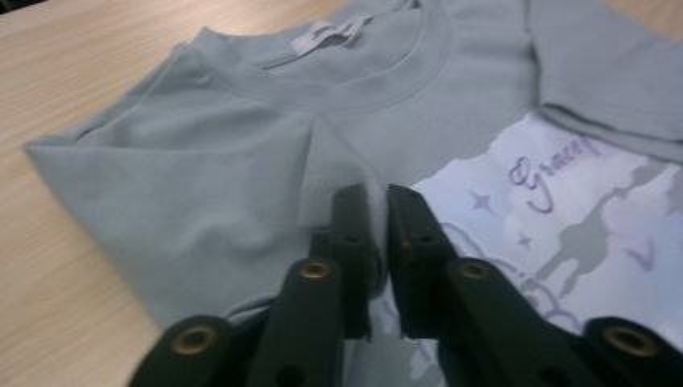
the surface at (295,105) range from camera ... 0.19 m
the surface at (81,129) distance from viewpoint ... 0.17 m
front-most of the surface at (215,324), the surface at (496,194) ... the surface at (215,324)
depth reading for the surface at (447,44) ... 0.22 m
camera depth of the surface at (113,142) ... 0.17 m
